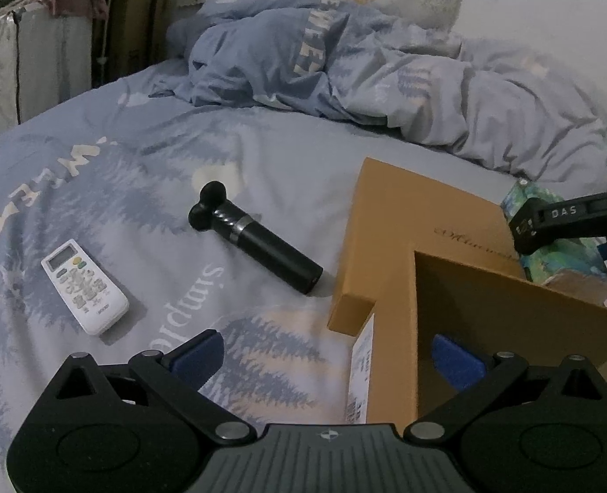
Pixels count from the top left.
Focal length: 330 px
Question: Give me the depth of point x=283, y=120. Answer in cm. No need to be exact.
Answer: 60 cm.

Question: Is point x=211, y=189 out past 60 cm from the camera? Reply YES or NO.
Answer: NO.

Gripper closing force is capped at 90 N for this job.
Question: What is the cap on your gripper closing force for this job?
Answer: My gripper closing force is capped at 90 N.

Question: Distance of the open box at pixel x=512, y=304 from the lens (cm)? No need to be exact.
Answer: 19 cm.

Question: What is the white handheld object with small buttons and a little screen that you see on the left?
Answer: A remote control

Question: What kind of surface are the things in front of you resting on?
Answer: A bed with a patterned sheet

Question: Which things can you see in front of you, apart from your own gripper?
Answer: Remote control, black cylindrical device, cardboard boxes, rumpled bedding, another gripper holding a colourful item

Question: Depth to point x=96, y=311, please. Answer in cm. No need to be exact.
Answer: 22 cm.

